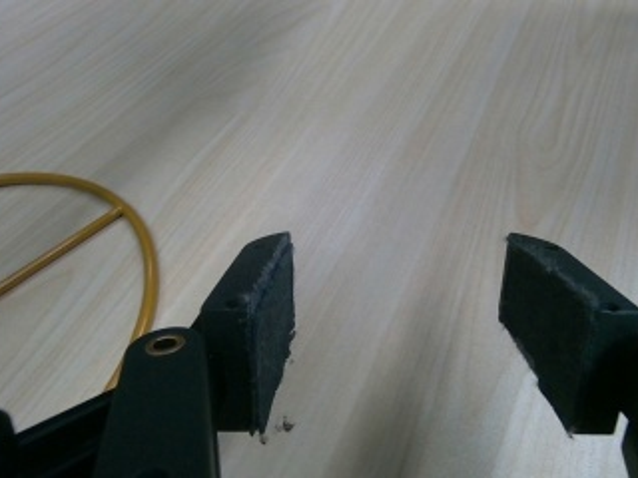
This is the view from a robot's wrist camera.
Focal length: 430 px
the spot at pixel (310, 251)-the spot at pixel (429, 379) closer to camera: the spot at pixel (429, 379)
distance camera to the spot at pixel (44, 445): 6 centimeters
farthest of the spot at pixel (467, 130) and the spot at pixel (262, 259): the spot at pixel (467, 130)
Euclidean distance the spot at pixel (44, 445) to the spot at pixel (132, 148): 19 centimeters
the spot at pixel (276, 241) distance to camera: 10 centimeters
